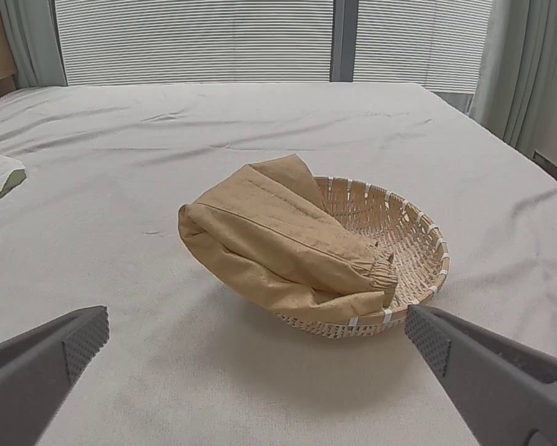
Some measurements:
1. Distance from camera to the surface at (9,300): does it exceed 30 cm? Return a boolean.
true
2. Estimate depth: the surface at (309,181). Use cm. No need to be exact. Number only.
51
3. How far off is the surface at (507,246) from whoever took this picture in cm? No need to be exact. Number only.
48
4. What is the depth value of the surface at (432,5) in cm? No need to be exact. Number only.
112
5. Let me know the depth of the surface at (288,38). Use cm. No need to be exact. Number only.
129
